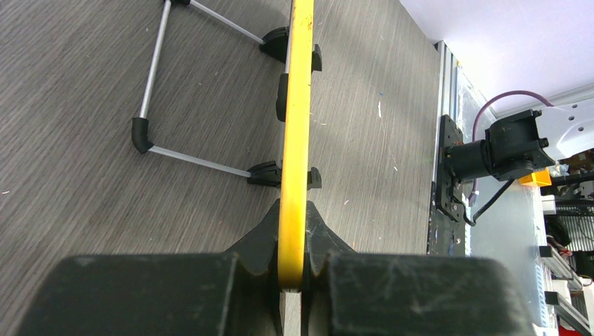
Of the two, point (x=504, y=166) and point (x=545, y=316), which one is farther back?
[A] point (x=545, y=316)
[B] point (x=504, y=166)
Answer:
[A]
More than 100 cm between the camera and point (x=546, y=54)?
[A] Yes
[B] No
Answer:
[B]
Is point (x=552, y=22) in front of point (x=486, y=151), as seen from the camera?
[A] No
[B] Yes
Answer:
[A]
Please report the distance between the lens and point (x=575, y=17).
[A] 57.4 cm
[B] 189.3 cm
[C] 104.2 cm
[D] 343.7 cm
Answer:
[A]
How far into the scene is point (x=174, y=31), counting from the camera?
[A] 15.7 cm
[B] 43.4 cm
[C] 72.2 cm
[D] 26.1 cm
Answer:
[D]
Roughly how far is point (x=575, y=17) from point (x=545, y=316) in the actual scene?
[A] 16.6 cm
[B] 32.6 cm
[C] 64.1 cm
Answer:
[C]
